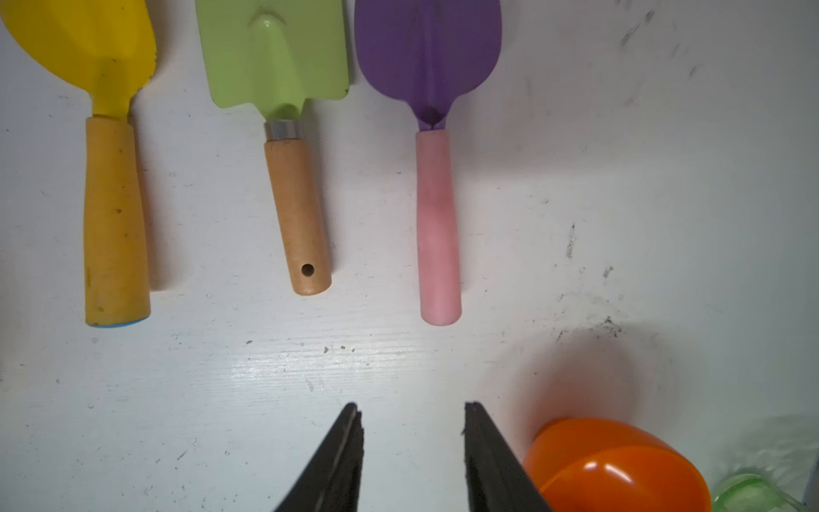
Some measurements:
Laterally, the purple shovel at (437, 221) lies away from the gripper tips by 0.5 in to the right.
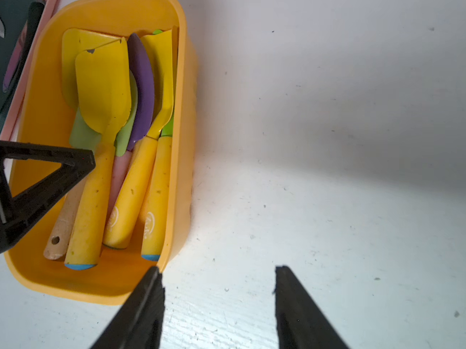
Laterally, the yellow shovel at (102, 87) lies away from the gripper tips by 4.4 in to the left.
